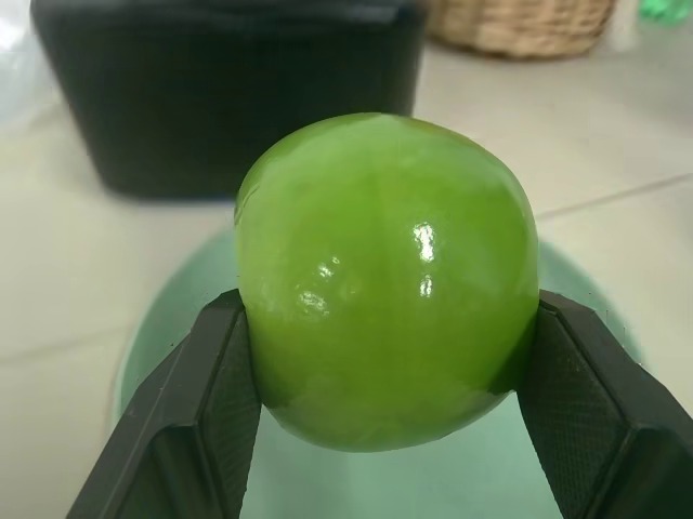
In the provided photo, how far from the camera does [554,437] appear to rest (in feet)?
0.240

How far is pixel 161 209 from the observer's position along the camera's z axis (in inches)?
9.72

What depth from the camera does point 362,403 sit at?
0.075 m

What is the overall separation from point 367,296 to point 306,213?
1.7 centimetres

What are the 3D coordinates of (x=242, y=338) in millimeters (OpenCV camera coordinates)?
(-19, 14, 76)

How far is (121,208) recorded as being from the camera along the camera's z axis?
247 mm

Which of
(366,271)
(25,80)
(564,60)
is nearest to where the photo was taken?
(366,271)

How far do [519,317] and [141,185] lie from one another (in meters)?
0.229

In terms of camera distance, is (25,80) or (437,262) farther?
(25,80)

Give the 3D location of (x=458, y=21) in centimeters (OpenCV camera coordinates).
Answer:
(10.6, -22.7, 39.8)

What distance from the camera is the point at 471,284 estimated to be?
71 mm

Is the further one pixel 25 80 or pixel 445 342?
pixel 25 80

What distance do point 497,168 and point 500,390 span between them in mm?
44

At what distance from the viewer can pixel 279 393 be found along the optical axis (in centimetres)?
7.9

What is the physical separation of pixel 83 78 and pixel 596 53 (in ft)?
1.483

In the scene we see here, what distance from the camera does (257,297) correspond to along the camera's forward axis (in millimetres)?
75

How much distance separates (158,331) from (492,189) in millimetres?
139

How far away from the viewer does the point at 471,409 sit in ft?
0.263

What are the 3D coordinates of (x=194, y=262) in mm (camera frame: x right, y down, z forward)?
(-67, 0, 187)

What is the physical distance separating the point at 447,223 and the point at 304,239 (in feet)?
0.078

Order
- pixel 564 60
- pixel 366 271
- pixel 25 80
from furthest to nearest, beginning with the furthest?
1. pixel 564 60
2. pixel 25 80
3. pixel 366 271

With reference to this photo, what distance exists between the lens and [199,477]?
61mm
